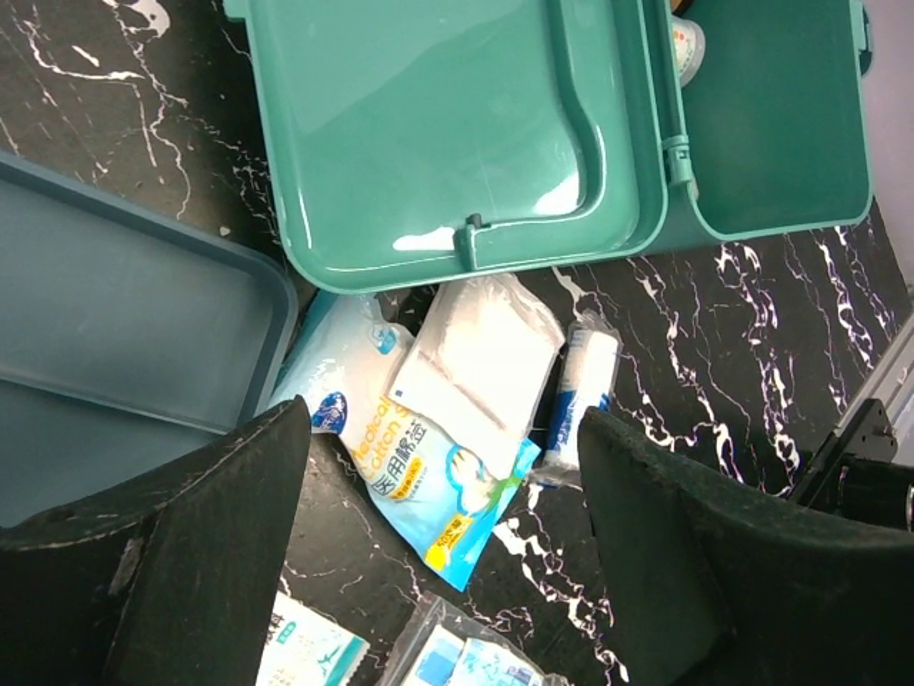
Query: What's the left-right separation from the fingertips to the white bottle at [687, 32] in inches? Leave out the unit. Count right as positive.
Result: 6.0
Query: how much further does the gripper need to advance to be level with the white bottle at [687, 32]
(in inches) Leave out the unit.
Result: 11.7
